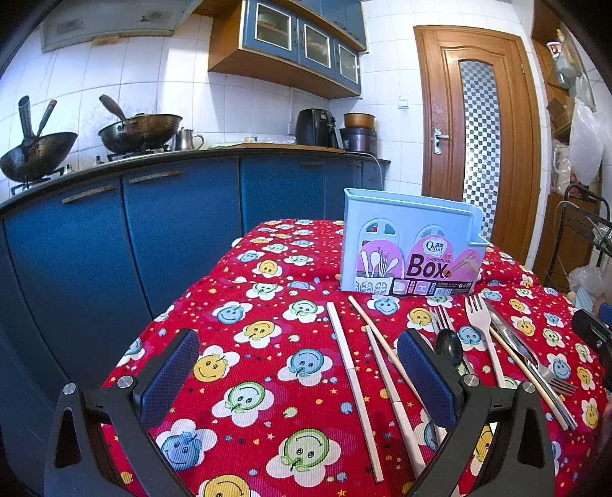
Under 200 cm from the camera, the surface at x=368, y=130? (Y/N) Y.
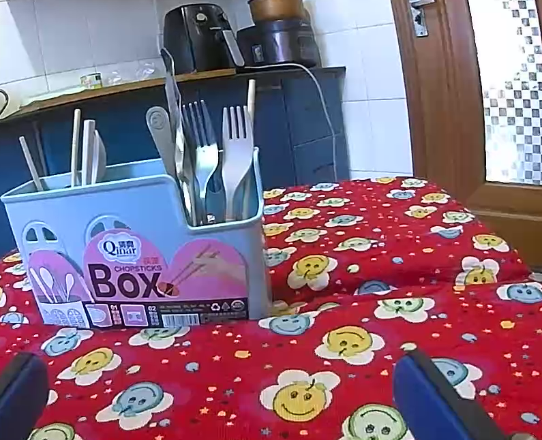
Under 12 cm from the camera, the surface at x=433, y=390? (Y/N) Y.
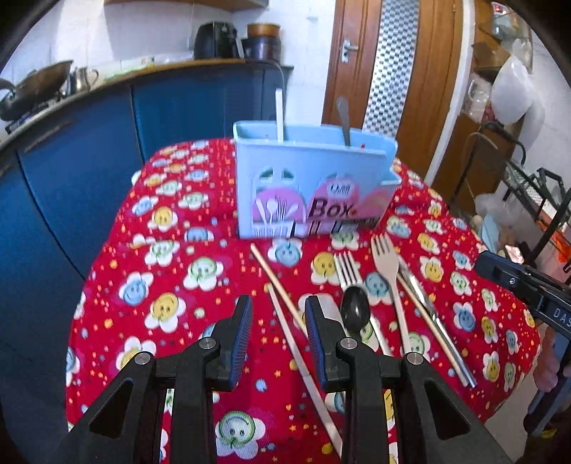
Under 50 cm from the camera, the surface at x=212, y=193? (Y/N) Y.
